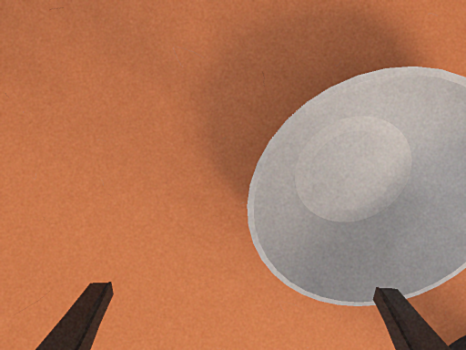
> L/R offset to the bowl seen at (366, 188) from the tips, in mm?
right: 76
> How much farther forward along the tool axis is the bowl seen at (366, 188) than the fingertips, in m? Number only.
0.090
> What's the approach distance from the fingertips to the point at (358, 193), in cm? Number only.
9.0
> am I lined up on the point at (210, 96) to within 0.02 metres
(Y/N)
N.
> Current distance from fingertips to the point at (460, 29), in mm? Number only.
165
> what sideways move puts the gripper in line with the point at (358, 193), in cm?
right: 7.1
